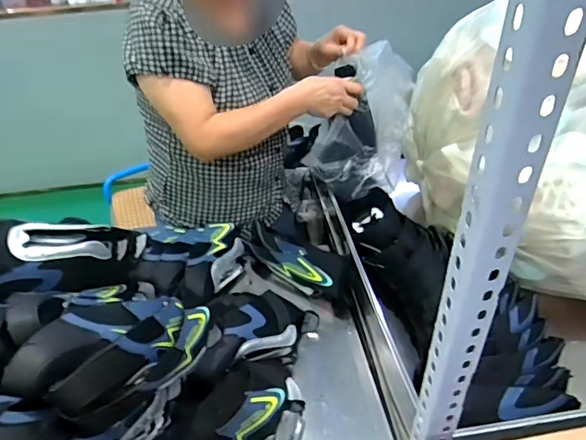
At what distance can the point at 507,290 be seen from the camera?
737 mm

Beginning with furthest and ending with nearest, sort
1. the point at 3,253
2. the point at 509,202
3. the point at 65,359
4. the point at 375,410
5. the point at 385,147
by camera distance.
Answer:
the point at 385,147
the point at 375,410
the point at 3,253
the point at 65,359
the point at 509,202

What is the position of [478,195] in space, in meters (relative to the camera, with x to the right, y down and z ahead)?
(0.138, -0.018, 0.355)

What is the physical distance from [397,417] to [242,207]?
1.897 ft

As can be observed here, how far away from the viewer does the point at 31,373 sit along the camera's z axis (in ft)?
1.508

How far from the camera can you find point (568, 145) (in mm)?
650

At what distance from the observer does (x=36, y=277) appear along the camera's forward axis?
643 mm

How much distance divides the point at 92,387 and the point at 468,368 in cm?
37.0

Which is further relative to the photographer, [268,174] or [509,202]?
[268,174]

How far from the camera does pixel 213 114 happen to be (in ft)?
2.974

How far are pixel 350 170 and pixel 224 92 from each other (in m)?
0.297

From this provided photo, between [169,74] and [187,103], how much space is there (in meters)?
0.060

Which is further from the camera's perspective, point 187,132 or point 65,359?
point 187,132

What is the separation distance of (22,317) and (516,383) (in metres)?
0.610

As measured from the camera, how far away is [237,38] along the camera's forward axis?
1.005 metres

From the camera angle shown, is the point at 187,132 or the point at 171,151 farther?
the point at 171,151

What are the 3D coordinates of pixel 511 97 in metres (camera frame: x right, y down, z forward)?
(0.139, -0.077, 0.302)

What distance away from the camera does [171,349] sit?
0.529m

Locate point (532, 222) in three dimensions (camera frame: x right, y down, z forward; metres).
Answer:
(0.353, 0.003, 0.703)

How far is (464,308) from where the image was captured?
1.388ft

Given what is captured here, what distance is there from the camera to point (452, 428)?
1.770 ft

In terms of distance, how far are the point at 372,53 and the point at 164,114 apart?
0.419 meters

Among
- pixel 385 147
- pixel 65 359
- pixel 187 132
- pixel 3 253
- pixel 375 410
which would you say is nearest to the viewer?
pixel 65 359
